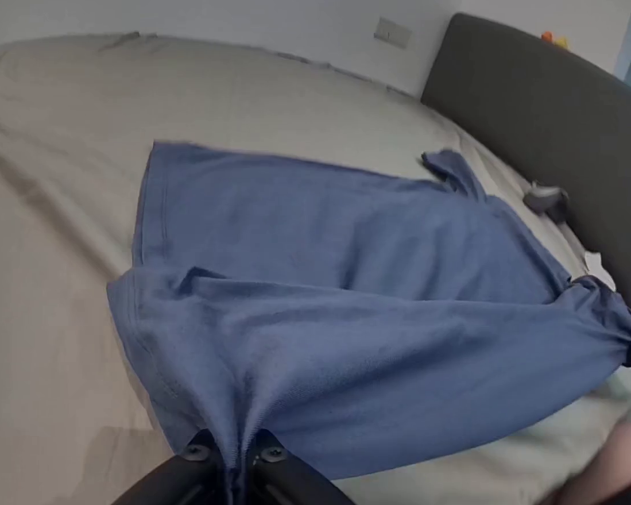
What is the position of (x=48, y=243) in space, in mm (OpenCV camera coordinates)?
(-204, -13, 195)

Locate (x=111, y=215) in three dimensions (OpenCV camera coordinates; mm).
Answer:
(-171, -36, 241)

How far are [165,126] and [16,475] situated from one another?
427 millimetres

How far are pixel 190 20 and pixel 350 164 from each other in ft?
3.515

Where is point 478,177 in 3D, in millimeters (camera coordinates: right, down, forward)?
(398, -184, 733)

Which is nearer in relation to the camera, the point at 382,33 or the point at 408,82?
the point at 382,33

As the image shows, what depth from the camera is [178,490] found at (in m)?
0.061

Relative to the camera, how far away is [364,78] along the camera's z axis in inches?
51.88

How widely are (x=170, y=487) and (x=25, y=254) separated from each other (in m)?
0.227

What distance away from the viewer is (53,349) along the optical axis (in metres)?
0.147

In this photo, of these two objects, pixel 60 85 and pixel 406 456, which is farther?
pixel 60 85

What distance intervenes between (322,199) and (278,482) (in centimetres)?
30.4

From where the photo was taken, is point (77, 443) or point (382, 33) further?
point (382, 33)

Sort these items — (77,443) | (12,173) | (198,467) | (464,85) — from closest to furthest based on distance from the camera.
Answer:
(198,467) < (77,443) < (12,173) < (464,85)

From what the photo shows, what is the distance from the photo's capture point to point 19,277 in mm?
165

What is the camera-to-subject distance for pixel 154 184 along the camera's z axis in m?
0.283

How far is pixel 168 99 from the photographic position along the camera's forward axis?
1.567ft

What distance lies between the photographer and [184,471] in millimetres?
69

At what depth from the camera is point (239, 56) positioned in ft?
3.068

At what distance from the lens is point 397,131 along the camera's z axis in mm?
745

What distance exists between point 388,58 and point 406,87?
17.2cm

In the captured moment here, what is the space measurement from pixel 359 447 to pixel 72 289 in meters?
0.212

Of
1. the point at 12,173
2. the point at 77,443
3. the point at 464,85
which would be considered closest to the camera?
the point at 77,443
